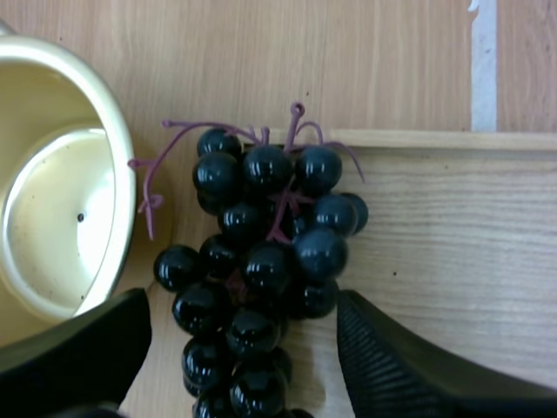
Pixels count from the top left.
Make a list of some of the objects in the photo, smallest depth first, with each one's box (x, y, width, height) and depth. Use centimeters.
black grape bunch: [129, 103, 239, 315]; 12.9 cm
wooden tray: [126, 130, 431, 288]; 16.2 cm
cream colored pot: [0, 21, 136, 326]; 22.2 cm

